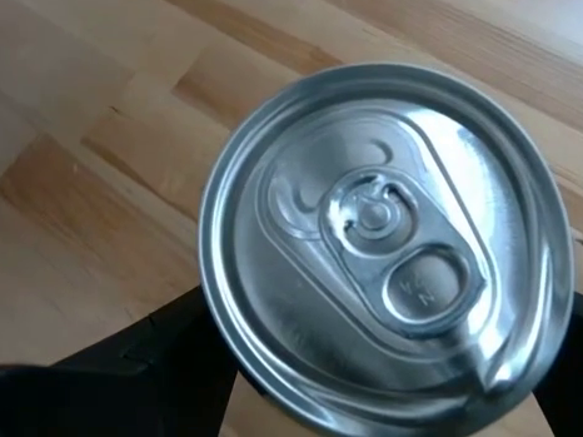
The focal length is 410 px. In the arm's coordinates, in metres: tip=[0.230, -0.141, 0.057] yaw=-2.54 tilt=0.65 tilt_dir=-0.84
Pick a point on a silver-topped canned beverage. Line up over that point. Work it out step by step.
Silver-topped canned beverage: at (385, 262)
Where the gripper would land: (384, 280)
Error right in the image ~ 0.000 m
Error up in the image ~ -0.001 m
Image right, in the arm's axes = (cos(yaw), sin(yaw)) = (cos(-2.54), sin(-2.54)) = (-0.824, -0.566)
Image up, in the arm's axes = (-sin(yaw), cos(yaw)) = (0.566, -0.824)
Move = error right * image right + error up * image up = 0.000 * (-0.824, -0.566) + (-0.001) * (0.566, -0.824) = (-0.001, 0.001) m
Goal = tip + move = (0.230, -0.141) + (-0.001, 0.001) = (0.229, -0.140) m
Length of the move = sqrt((-0.001)**2 + 0.001**2) = 0.001 m
Lined up to begin with (within 0.02 m)? 0.001 < 0.02, so yes
